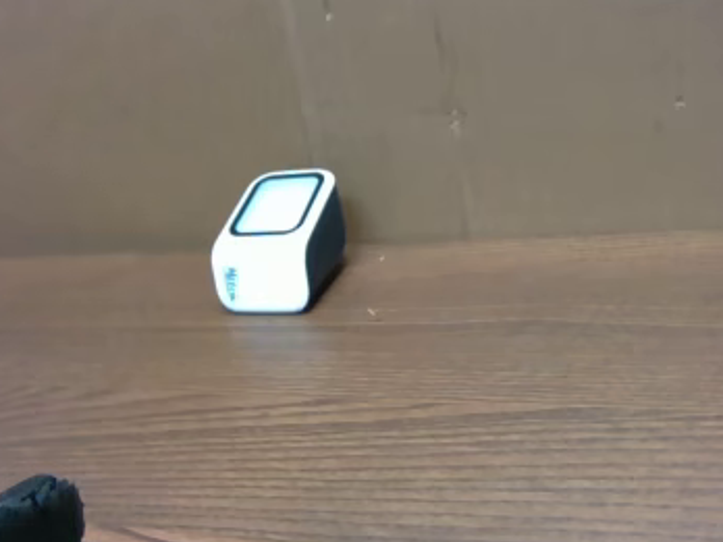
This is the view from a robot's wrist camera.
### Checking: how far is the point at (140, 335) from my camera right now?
Around 60.0 centimeters

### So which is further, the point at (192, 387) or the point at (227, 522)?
The point at (192, 387)

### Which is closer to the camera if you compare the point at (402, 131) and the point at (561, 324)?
The point at (561, 324)

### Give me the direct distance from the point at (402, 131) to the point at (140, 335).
Around 29.4 centimeters

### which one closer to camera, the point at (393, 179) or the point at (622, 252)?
The point at (622, 252)

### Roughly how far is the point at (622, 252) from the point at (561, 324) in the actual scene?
Around 12.6 centimeters

